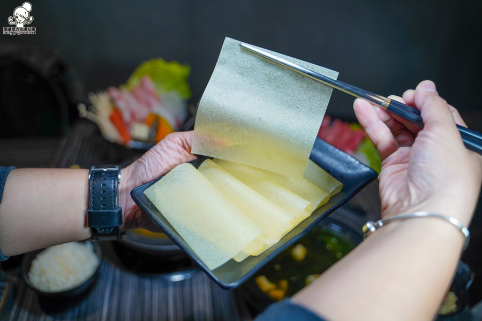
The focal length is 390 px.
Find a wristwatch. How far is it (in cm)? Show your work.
Pixel: (104, 203)
Edge pixels: (104, 165), (105, 239)
Apparent size = √((105 − 104)² + (239 − 165)²) = 74 px
Actual size ≈ 6.3 cm
Depth = focal length × actual size ÷ apparent size = 390 × 6.3 ÷ 74 = 33.2 cm
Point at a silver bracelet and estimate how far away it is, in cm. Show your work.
Pixel: (451, 220)
Edge pixels: (364, 223), (469, 231)
Apparent size = √((469 − 364)² + (231 − 223)²) = 105 px
Actual size ≈ 6.7 cm
Depth = focal length × actual size ÷ apparent size = 390 × 6.7 ÷ 105 = 24.9 cm
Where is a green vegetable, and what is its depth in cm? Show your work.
Pixel: (163, 76)
Edge pixels: (133, 72), (187, 80)
Apparent size = √((187 − 133)² + (80 − 72)²) = 55 px
Actual size ≈ 8.7 cm
Depth = focal length × actual size ÷ apparent size = 390 × 8.7 ÷ 55 = 61.7 cm
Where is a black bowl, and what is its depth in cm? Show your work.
Pixel: (291, 268)
Edge pixels: (244, 303), (363, 214)
Apparent size = √((363 − 244)² + (303 − 214)²) = 149 px
Actual size ≈ 14.9 cm
Depth = focal length × actual size ÷ apparent size = 390 × 14.9 ÷ 149 = 39.0 cm
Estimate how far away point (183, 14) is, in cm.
62.6
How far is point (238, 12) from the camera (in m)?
0.615
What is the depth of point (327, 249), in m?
0.397
